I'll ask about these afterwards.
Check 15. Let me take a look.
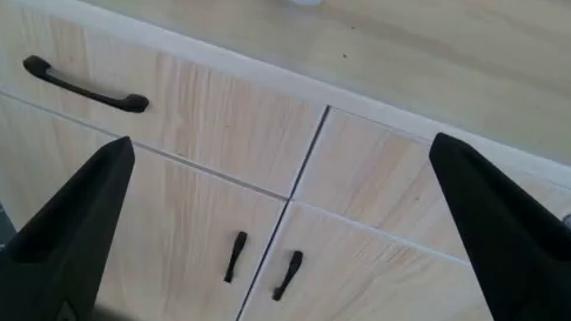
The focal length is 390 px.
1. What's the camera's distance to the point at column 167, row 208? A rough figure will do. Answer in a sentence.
From where the picture was taken, the point at column 167, row 208 is about 49 centimetres away.
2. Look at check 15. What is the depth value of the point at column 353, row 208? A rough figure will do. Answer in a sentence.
The z-distance from the camera to the point at column 353, row 208 is 40 centimetres.
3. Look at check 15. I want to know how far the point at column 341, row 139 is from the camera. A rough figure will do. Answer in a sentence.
Seen from the camera, the point at column 341, row 139 lies at a depth of 34 centimetres.
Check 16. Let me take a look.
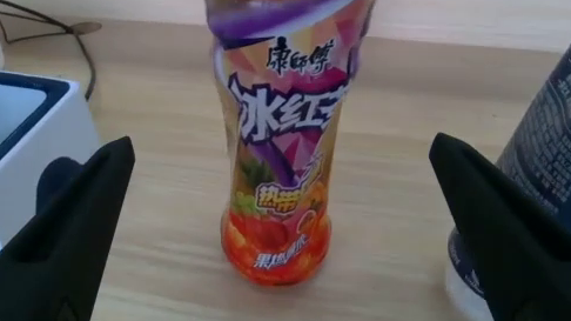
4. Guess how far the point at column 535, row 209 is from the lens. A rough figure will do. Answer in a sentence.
The camera sees the point at column 535, row 209 at a depth of 9 centimetres.
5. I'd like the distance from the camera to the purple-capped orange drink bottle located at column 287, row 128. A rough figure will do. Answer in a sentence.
Seen from the camera, the purple-capped orange drink bottle located at column 287, row 128 lies at a depth of 15 centimetres.
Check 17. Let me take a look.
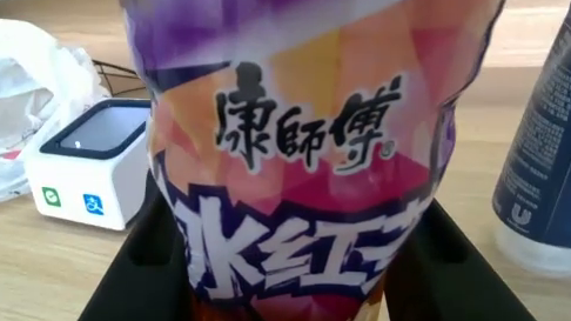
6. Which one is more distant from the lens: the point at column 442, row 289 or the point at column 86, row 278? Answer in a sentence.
Given the point at column 442, row 289 and the point at column 86, row 278, the farther one from the lens is the point at column 86, row 278.
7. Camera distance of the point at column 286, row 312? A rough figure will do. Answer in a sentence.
Along the camera's viewing axis, the point at column 286, row 312 is 7 centimetres out.
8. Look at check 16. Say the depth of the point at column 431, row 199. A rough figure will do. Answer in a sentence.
Relative to the camera, the point at column 431, row 199 sits at a depth of 29 centimetres.
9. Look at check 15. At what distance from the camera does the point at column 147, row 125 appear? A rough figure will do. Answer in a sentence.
The depth of the point at column 147, row 125 is 38 centimetres.
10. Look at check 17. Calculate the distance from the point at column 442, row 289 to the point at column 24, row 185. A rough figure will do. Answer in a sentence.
In the real scene, the point at column 442, row 289 and the point at column 24, row 185 are separated by 40 centimetres, point to point.
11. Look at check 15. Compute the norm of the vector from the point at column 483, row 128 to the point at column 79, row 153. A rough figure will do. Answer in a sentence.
The 3D distance between the point at column 483, row 128 and the point at column 79, row 153 comes to 43 centimetres.
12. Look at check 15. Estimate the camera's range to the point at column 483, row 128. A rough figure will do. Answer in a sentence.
Relative to the camera, the point at column 483, row 128 sits at a depth of 32 centimetres.
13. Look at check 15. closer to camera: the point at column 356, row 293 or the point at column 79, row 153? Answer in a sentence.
Between the point at column 356, row 293 and the point at column 79, row 153, the one more in the foreground is the point at column 79, row 153.
